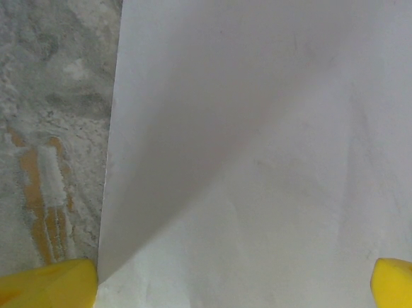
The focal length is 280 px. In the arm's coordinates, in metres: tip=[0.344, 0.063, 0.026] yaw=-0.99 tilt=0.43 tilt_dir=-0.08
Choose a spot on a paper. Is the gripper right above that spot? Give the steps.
Paper: at (269, 162)
Where the gripper would land: (224, 257)
Error right in the image ≈ 0.016 m
Error up in the image ≈ 0.036 m
Image right, in the arm's axes = (cos(yaw), sin(yaw)) = (cos(-0.99), sin(-0.99)) = (0.549, -0.836)
Image up, in the arm's axes = (-sin(yaw), cos(yaw)) = (0.836, 0.549)
Move = error right · image right + error up · image up = 0.016 · (0.549, -0.836) + 0.036 · (0.836, 0.549) = (0.039, 0.006) m
New position = tip + move = (0.344, 0.063) + (0.039, 0.006) = (0.383, 0.069) m
Distance to move = √(0.039² + 0.006²) = 0.039 m
Lined up (within 0.02 m)? 0.039 ≥ 0.02, so no
